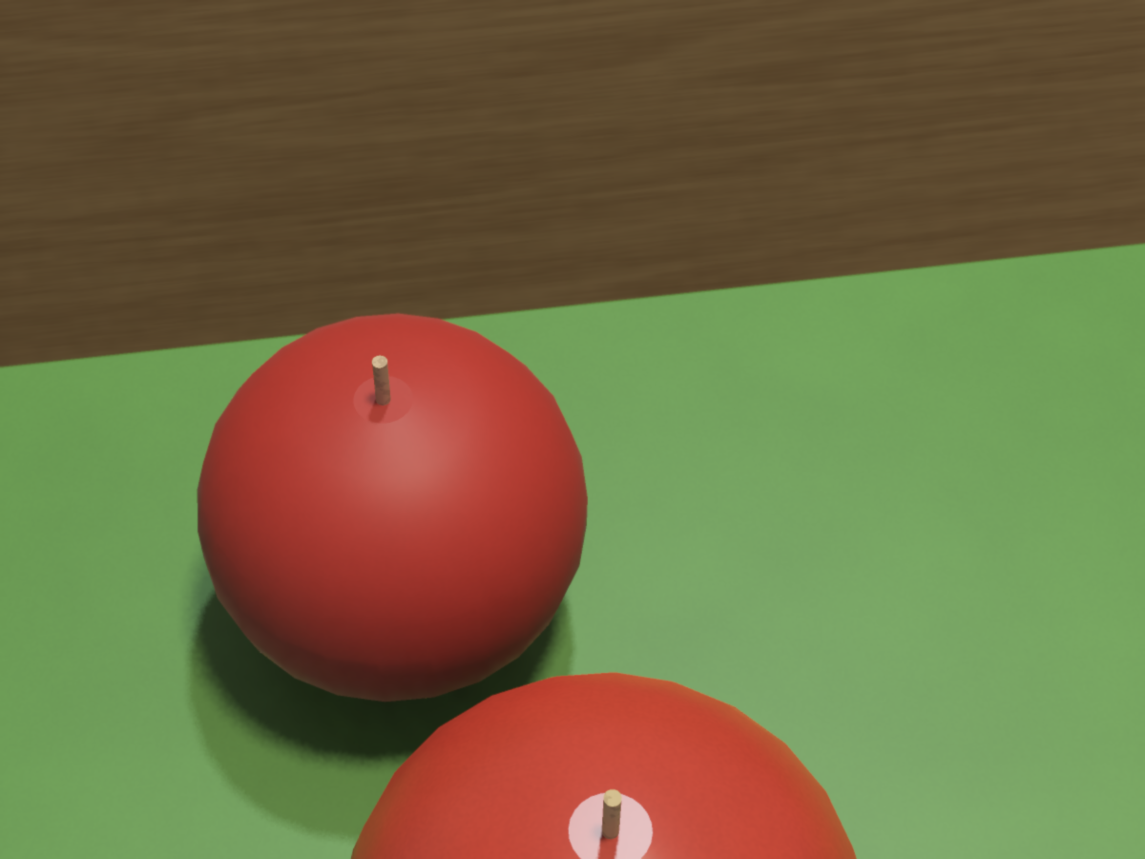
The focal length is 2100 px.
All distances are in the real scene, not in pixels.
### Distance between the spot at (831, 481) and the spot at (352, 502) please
11.7 cm

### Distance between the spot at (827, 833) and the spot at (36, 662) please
16.2 cm

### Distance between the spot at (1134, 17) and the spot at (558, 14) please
19.6 cm

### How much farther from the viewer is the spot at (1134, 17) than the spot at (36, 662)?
31.0 cm

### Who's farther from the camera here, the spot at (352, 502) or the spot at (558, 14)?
the spot at (558, 14)

